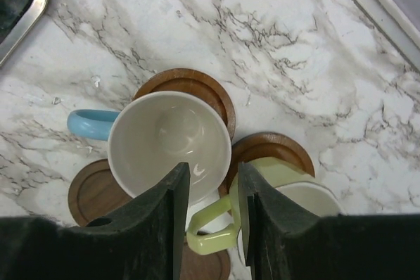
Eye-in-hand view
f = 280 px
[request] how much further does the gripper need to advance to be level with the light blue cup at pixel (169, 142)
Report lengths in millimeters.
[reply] Roughly 97 millimeters.
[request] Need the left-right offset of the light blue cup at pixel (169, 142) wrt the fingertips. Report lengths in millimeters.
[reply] Left: 52 millimeters.
